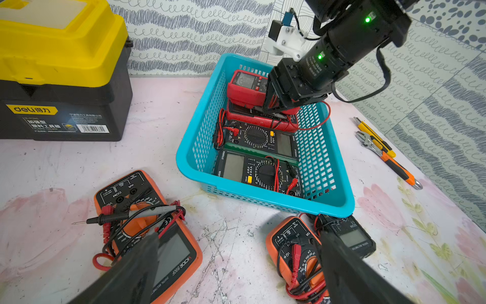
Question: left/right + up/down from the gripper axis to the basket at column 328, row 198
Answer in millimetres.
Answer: right by 145 millimetres, down by 108 millimetres

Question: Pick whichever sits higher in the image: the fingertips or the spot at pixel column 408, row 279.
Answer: the fingertips

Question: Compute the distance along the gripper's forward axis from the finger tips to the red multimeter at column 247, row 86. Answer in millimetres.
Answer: ~348 millimetres

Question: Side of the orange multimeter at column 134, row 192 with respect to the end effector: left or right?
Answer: left

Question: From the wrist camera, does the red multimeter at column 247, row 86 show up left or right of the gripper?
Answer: right

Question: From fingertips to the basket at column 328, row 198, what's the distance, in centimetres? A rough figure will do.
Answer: ~24 centimetres

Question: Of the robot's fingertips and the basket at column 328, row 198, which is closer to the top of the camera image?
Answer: the basket at column 328, row 198

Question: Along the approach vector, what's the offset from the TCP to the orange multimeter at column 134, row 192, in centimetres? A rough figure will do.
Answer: ~14 centimetres

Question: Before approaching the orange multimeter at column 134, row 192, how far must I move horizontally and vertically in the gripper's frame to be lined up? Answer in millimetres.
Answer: left by 158 millimetres, down by 84 millimetres

